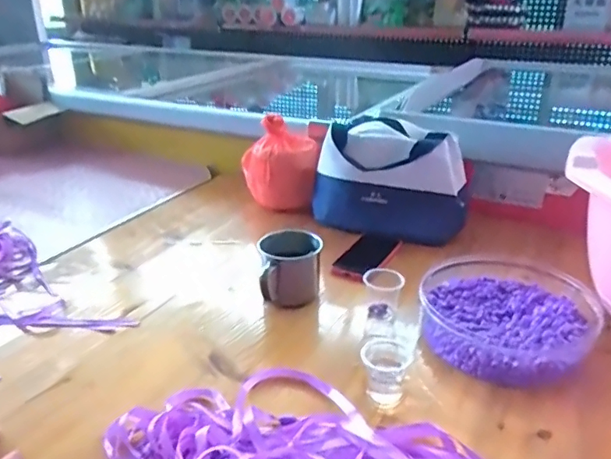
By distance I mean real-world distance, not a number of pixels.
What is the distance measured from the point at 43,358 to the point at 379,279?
435 mm

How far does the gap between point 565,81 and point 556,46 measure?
157 mm

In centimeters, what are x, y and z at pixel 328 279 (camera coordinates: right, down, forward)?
(4.4, 9.6, 101.8)

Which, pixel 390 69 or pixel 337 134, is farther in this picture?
pixel 390 69

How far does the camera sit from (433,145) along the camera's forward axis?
2.779 feet

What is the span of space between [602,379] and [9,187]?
1.14 metres

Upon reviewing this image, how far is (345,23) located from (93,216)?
1.83 meters

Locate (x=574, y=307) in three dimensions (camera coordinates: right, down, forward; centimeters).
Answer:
(32.4, 9.3, 64.1)

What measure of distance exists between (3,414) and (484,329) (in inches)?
20.62

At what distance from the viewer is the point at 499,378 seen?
1.843ft

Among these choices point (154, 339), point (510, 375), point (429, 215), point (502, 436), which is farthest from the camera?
point (429, 215)

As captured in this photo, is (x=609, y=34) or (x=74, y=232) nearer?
(x=74, y=232)

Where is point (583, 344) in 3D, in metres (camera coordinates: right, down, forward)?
(0.306, 0.126, 0.585)

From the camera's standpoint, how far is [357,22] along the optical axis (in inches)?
95.18

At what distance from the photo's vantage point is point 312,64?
2.07m

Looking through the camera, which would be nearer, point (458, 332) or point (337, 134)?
point (458, 332)

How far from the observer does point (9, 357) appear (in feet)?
2.05

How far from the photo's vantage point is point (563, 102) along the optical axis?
2.36 m

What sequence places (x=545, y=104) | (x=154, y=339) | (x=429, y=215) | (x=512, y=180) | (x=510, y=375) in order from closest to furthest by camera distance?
(x=510, y=375), (x=154, y=339), (x=429, y=215), (x=512, y=180), (x=545, y=104)

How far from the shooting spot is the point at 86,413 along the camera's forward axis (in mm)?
543

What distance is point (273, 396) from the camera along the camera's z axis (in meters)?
0.56

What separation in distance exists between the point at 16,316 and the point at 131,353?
195mm

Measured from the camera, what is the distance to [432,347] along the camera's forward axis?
60.9 centimetres
